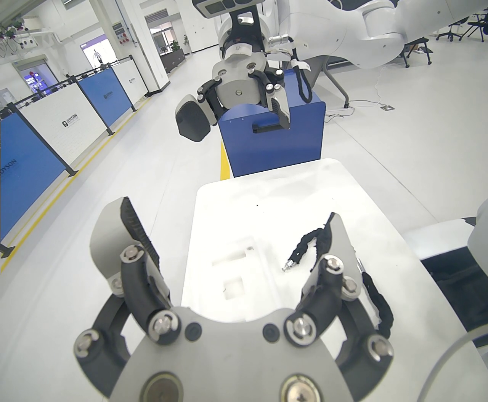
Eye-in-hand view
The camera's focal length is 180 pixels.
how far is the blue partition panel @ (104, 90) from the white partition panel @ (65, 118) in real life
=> ~133.1 centimeters.
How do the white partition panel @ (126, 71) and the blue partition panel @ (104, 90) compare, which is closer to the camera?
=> The blue partition panel.
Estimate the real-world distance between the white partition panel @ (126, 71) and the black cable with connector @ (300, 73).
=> ~604.8 centimeters.
